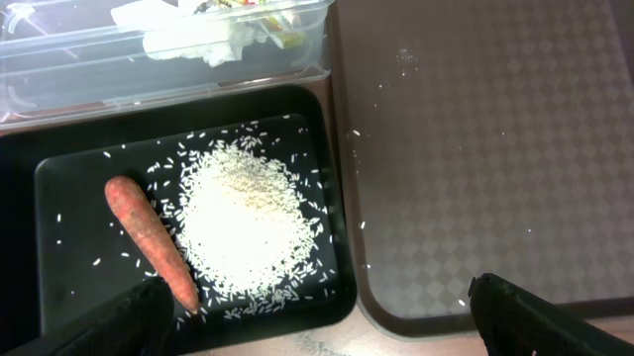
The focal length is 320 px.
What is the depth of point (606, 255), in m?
0.274
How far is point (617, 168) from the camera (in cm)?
28.8
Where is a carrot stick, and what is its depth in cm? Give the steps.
Pixel: (150, 242)
Opposite edges: (113, 177), (194, 313)
Span in the image = √((194 − 113)² + (313 − 177)²) = 158 px
Real span ≈ 12.8 cm
Distance from the camera = focal length × real span / span in the image = 320 × 12.8 / 158 = 25.9 cm
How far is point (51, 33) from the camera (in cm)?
30.9
